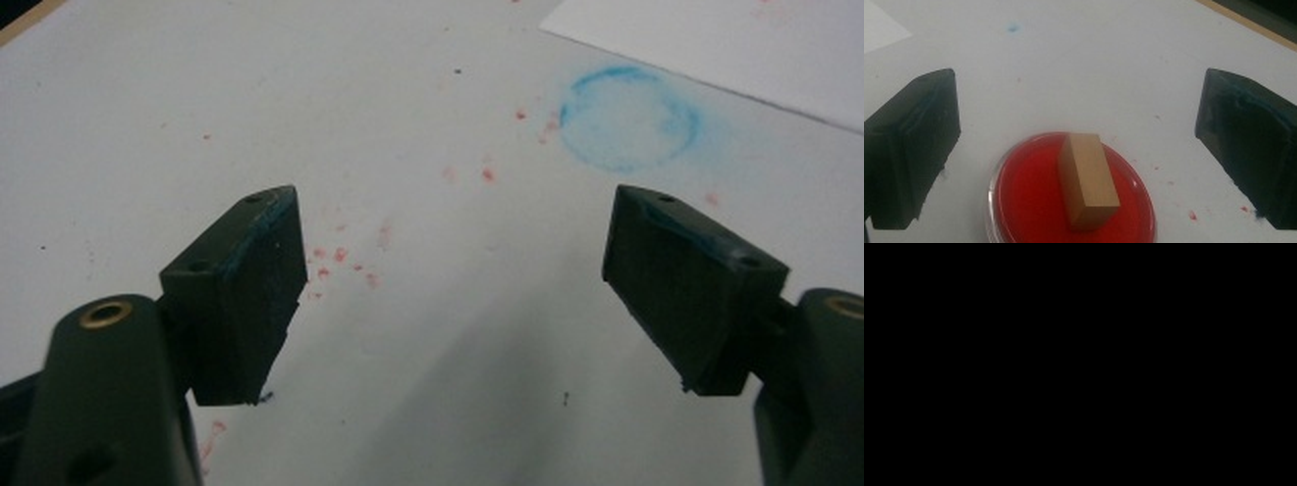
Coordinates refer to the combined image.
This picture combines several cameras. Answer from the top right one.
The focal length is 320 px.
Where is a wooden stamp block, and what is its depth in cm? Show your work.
Location: (1088, 179)
Edges: (1075, 133), (1098, 227)
Apparent size = √((1098 - 1075)² + (227 - 133)²) = 97 px
Actual size ≈ 4.0 cm
Depth = focal length × actual size / apparent size = 320 × 4.0 / 97 = 13.2 cm
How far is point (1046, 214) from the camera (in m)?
0.139
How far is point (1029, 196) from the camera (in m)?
0.143
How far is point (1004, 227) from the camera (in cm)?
12.9
